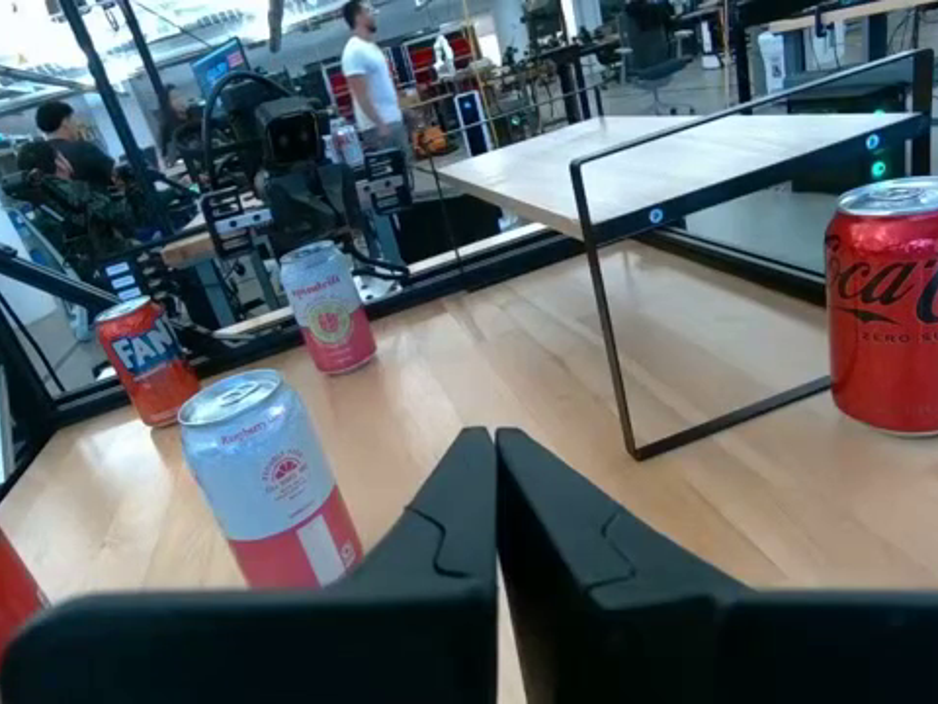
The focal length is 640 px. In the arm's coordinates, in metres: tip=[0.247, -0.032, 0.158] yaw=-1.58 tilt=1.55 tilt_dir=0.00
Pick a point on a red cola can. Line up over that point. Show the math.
Red cola can: at (907, 247)
Going straight down, the gripper lands: below the image
Gap right in the image ≈ 0.192 m
Gap up in the image ≈ 0.186 m
Image right, in the arm's axes = (cos(yaw), sin(yaw)) = (cos(-1.58), sin(-1.58)) = (-0.009, -1.000)
Image up, in the arm's axes = (-sin(yaw), cos(yaw)) = (1.000, -0.009)
Move = gap right × image right + gap up × image up = 0.192 × (-0.009, -1.000) + 0.186 × (1.000, -0.009) = (0.184, -0.194) m
Goal = tip + move = (0.247, -0.032) + (0.184, -0.194) = (0.431, -0.226) m
Distance to move = √(0.184² + (-0.194)²) = 0.267 m
Lined up already (within 0.02 m)? 0.267 ≥ 0.02, so no
